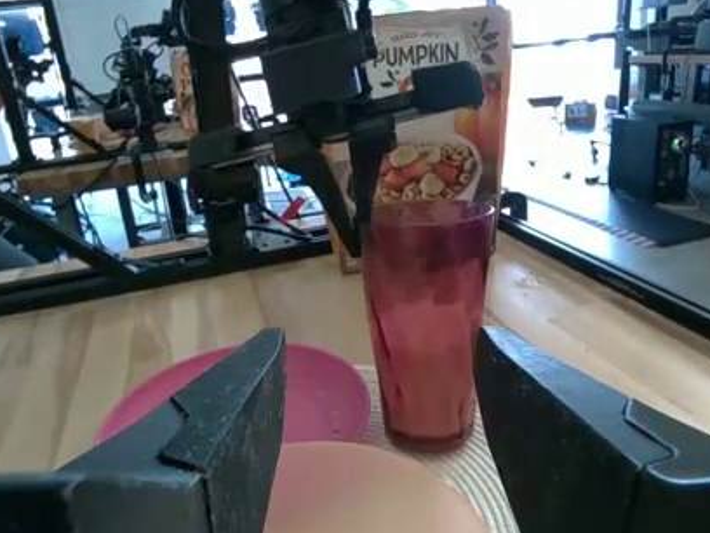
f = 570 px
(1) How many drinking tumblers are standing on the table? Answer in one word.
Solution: One
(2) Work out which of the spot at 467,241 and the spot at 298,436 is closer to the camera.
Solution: the spot at 467,241
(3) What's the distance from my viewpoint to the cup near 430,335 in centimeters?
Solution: 34.3cm
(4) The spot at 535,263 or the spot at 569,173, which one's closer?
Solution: the spot at 535,263
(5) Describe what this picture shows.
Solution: Black robot grippers are at a wooden table set with a reddish tumbler, a pink plate, a peach-colored dish and a woven mat, with a food package that says pumpkin standing behind them.
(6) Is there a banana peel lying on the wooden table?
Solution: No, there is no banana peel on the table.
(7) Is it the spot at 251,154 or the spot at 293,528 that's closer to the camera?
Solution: the spot at 293,528
